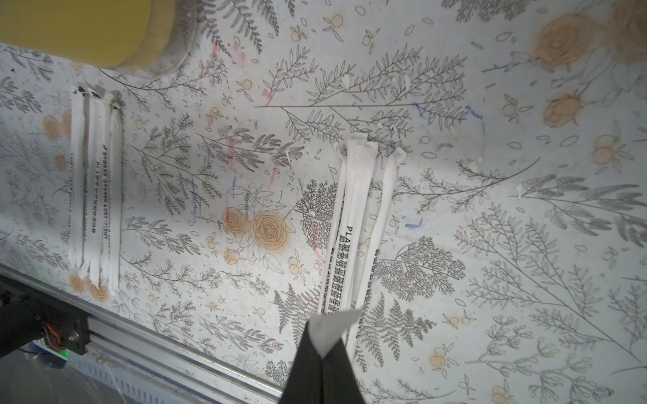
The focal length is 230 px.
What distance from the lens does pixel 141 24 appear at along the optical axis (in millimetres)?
158

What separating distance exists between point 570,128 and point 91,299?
558mm

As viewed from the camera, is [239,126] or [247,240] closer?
[239,126]

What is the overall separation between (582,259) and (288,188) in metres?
0.231

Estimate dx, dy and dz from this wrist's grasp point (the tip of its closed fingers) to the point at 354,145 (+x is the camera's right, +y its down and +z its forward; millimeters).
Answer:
(27, -93, 87)

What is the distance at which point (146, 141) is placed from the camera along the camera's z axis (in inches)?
9.54

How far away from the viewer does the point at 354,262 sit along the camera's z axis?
0.197m

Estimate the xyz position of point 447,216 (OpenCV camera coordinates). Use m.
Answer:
(0.102, 0.011, 0.182)

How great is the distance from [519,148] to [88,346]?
23.14 inches

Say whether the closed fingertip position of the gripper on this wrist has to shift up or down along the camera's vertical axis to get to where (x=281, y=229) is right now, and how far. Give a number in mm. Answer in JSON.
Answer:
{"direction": "up", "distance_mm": 26}

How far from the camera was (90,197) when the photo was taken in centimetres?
27.5

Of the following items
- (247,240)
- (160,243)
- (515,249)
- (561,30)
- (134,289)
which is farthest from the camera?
(134,289)

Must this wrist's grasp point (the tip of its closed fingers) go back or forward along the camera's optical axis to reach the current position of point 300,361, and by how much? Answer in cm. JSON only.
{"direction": "back", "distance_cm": 2.5}

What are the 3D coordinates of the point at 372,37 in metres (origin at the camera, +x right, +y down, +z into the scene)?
(0.039, -0.114, 0.168)

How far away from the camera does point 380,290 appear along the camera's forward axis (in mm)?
210

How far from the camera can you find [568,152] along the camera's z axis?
0.154 meters

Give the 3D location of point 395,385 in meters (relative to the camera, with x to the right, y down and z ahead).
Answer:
(0.075, 0.173, 0.228)

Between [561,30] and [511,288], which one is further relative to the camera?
[511,288]

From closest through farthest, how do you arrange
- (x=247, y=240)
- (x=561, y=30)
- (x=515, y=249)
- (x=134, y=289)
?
(x=561, y=30) < (x=515, y=249) < (x=247, y=240) < (x=134, y=289)

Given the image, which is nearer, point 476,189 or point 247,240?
point 476,189

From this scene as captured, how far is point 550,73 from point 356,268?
0.606ft

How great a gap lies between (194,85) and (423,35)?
0.654 ft

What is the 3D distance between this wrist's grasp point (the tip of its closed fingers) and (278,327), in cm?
17.9

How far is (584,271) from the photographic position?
0.546 ft

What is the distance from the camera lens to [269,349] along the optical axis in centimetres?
26.1

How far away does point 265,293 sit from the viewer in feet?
0.803

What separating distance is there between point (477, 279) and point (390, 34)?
0.191m
